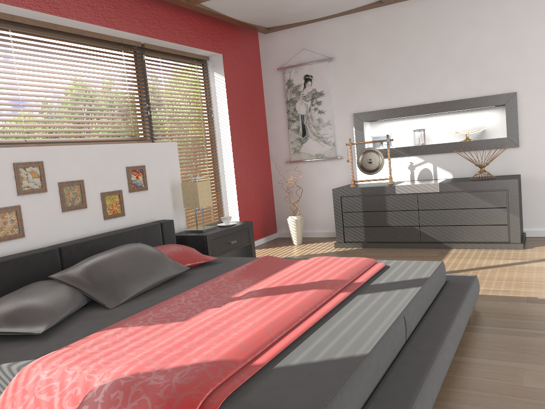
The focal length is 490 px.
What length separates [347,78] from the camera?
535 centimetres

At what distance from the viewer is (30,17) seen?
3.39 meters

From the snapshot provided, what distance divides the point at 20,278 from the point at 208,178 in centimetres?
265

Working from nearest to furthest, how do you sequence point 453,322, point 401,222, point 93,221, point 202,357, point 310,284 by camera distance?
point 202,357 → point 453,322 → point 310,284 → point 93,221 → point 401,222

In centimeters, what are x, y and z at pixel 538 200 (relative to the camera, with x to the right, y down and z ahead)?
(250, -4, 461)

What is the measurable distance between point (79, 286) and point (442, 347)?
181cm

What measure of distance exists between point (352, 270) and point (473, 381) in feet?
2.65

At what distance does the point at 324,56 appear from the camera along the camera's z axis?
5440 mm

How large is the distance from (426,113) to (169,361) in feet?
13.5

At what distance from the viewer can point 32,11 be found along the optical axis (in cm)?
327

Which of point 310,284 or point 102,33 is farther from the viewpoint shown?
point 102,33

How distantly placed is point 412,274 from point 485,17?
320cm

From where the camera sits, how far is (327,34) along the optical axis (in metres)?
5.39

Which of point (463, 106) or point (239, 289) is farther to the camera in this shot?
point (463, 106)

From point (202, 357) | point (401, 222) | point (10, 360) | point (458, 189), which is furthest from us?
point (401, 222)

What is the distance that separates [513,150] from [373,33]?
184 centimetres

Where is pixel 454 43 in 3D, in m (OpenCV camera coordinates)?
(1.77, -1.57, 4.78)

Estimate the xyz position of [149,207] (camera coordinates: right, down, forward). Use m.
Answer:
(-0.99, 0.02, 4.00)

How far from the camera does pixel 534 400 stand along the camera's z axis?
1.83 m

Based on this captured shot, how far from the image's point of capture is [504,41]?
15.0 feet

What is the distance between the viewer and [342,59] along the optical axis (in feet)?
17.5

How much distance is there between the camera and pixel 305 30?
18.1ft
